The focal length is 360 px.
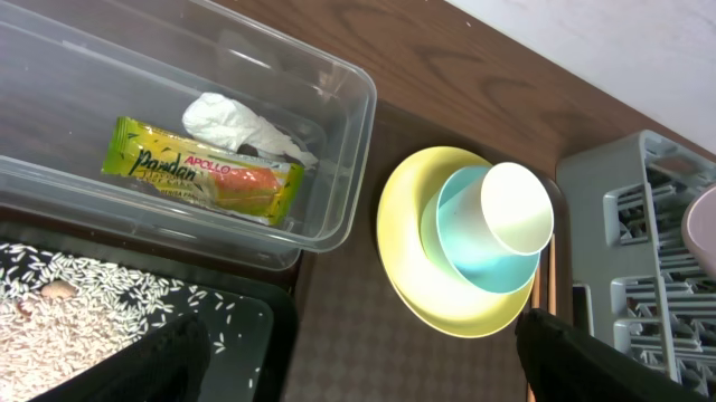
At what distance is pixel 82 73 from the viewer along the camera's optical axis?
279 millimetres

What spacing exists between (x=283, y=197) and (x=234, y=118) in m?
0.07

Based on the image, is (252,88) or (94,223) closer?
(94,223)

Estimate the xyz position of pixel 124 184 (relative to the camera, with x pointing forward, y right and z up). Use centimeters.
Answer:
(26.1, -17.1, 1.2)

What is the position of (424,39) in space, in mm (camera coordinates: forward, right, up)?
(438, 77, 196)

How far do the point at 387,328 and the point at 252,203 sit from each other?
0.16 m

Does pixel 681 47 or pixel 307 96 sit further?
pixel 681 47

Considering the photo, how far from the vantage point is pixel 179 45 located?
0.890ft

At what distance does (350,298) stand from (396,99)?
21.7 cm

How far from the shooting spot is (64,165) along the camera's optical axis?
258 millimetres

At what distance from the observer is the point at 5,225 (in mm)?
230

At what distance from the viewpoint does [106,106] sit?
28.0cm

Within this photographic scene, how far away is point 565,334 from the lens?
0.07 meters

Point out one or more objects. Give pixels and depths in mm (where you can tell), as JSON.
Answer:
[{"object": "light blue bowl", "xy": [483, 273], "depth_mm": 333}, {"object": "snack wrapper", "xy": [201, 168], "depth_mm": 269}, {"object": "white tissue", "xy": [242, 126], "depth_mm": 282}, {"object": "clear tub", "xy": [348, 133]}]

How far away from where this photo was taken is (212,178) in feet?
0.89

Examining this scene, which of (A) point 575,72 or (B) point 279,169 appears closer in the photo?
(B) point 279,169

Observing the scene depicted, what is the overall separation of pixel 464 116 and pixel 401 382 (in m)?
0.29

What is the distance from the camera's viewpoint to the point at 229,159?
276 mm
